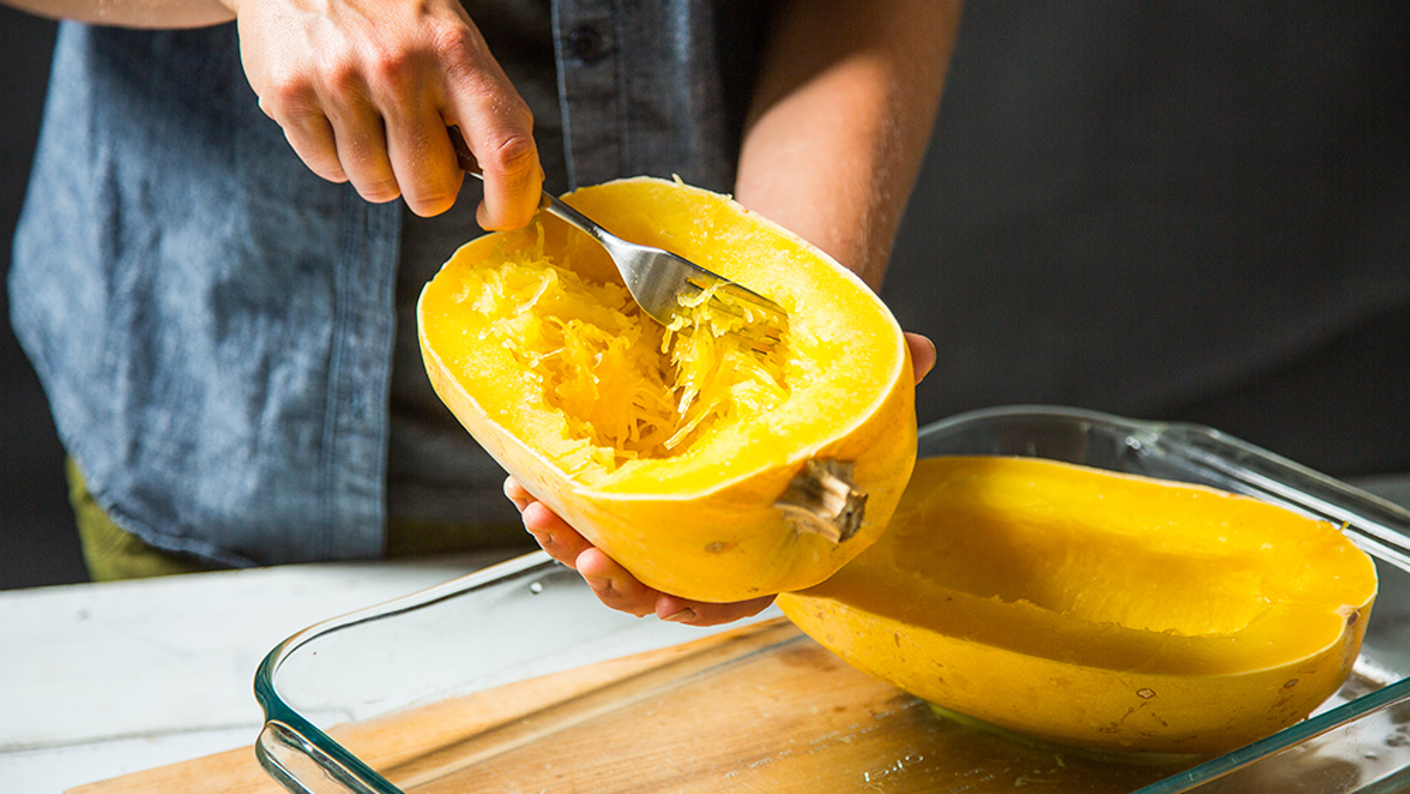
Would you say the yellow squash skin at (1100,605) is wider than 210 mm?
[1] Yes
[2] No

[2] No

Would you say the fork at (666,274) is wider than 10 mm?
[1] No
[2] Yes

[2] Yes

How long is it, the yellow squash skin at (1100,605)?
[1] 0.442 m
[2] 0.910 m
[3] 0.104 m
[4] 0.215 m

[4] 0.215 m

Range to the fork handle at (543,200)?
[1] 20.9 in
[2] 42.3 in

[1] 20.9 in

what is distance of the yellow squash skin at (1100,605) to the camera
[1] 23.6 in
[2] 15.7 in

[1] 23.6 in

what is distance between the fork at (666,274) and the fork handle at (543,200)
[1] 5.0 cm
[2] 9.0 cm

[1] 5.0 cm

